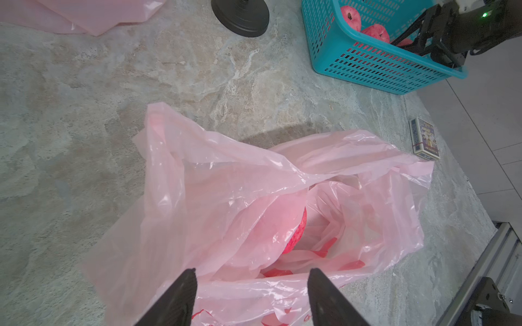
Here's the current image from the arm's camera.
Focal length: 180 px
Horizontally, the teal basket at 350,57 is offset from the gripper to the right.
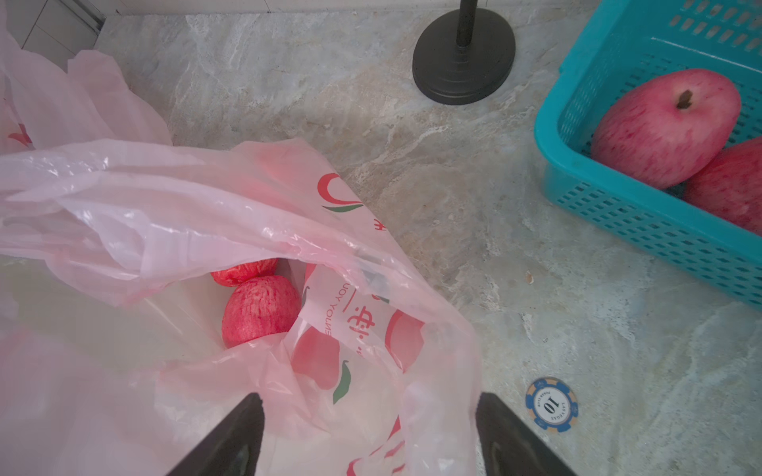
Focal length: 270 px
Horizontally, the teal basket at 641,40 is offset from the gripper to the right.
